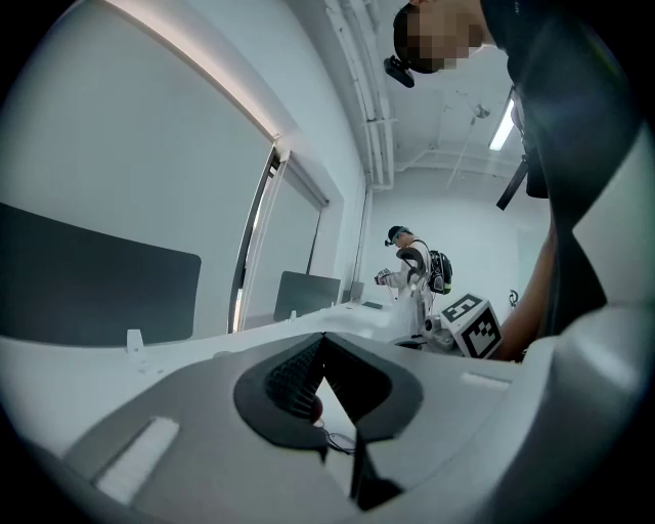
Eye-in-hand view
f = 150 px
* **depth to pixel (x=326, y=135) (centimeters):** 97.2
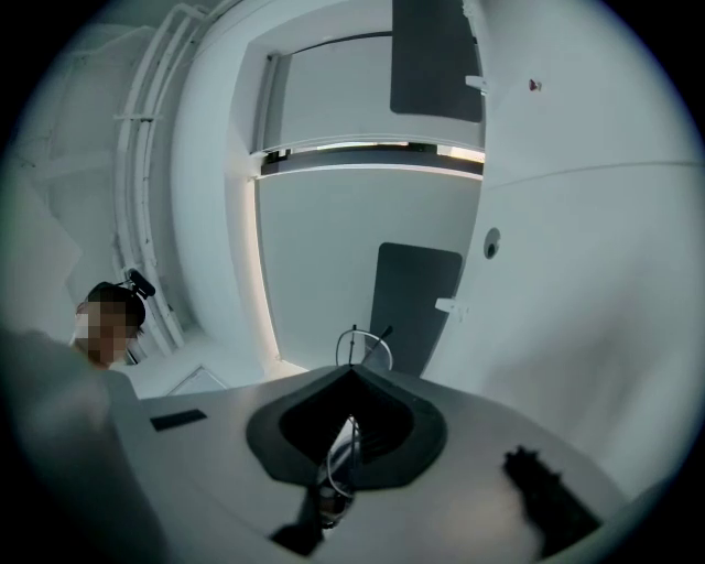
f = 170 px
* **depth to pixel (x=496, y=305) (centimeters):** 24.4
